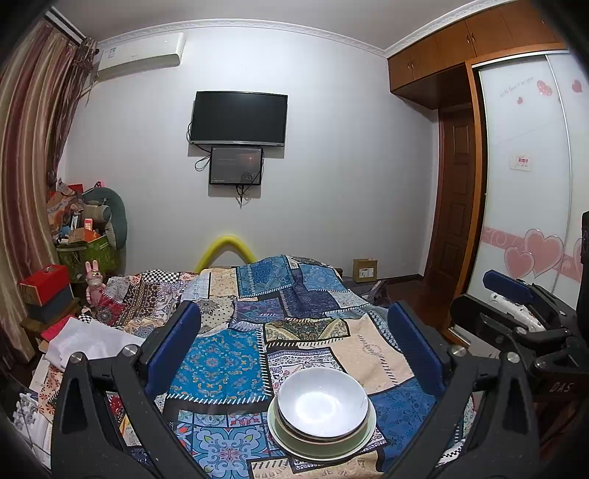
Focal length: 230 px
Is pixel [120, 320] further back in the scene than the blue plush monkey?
This image doesn't seem to have a blue plush monkey in it.
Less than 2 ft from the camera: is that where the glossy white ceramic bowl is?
Yes
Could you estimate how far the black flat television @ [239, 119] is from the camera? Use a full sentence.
The camera is separated from the black flat television @ [239, 119] by 4.9 ft.
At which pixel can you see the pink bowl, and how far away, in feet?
I can't answer that: there isn't a pink bowl in the photo.
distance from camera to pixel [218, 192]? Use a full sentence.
Measured from the camera, pixel [218, 192] is 5.4 ft away.
